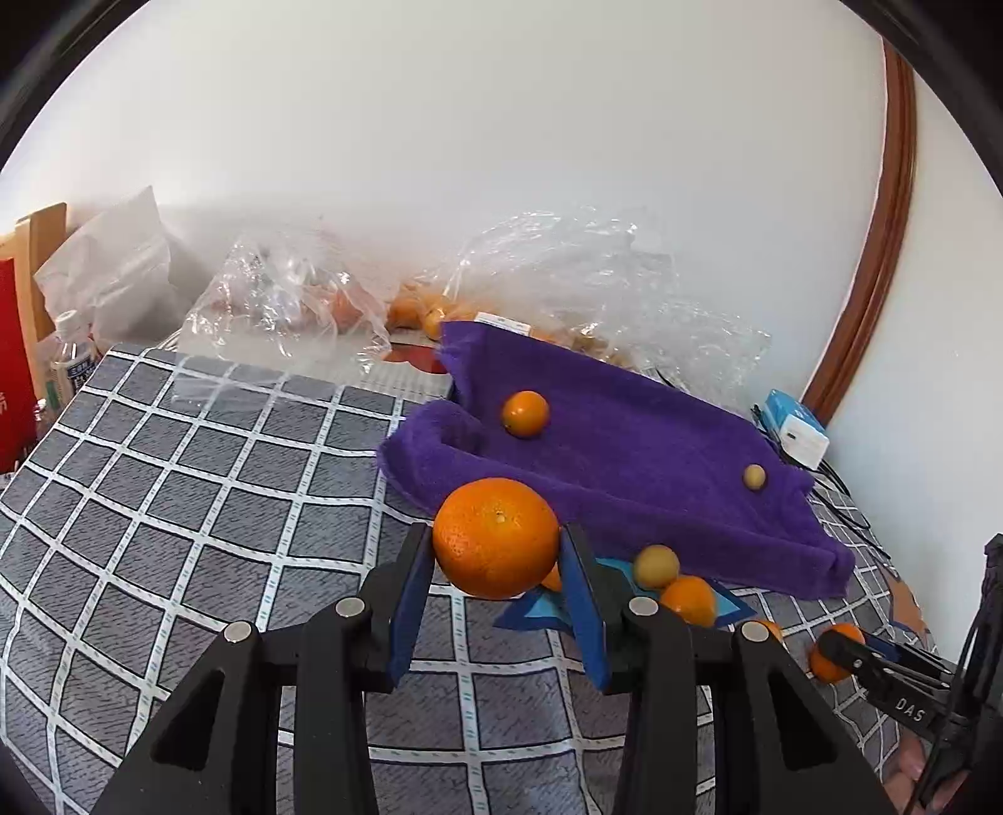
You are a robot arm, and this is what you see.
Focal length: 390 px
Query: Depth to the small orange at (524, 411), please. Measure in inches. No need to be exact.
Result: roughly 10 inches
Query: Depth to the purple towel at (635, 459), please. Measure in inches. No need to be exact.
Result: roughly 12 inches
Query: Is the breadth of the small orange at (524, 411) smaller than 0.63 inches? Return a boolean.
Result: false
